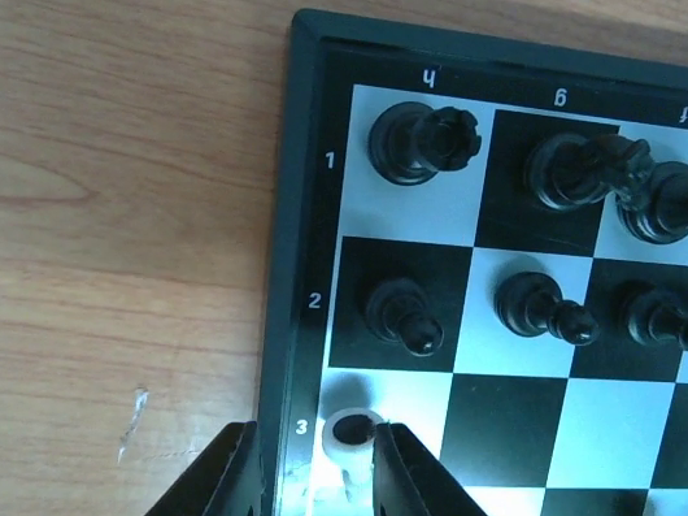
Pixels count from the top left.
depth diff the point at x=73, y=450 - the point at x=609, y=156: 34 mm
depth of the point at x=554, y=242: 125 mm
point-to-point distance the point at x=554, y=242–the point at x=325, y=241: 56 mm
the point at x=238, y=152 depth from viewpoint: 123 mm
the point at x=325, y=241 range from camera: 114 mm
